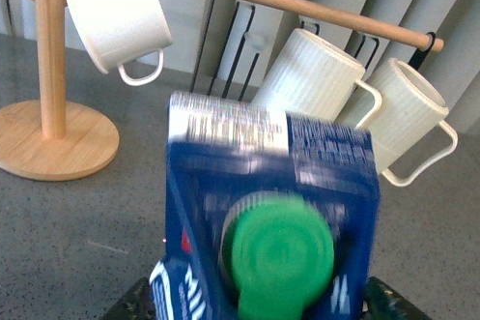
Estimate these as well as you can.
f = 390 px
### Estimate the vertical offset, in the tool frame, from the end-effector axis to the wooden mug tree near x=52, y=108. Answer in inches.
The gripper's vertical error to the wooden mug tree near x=52, y=108, expressed in its own frame, is 1.4 in down.

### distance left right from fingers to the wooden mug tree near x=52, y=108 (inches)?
About 6.5 in to the left.

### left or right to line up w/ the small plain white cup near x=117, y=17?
Left!

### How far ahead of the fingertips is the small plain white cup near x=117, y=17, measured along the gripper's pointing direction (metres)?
It's 0.253 m.

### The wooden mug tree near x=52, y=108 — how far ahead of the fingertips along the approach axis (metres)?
0.282 m.

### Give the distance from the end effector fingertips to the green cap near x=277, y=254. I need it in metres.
I'd put it at 0.015 m.

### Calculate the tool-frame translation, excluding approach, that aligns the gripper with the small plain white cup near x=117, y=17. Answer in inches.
Shift 3.4 in to the left and 1.7 in up.

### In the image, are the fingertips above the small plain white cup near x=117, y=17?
No.

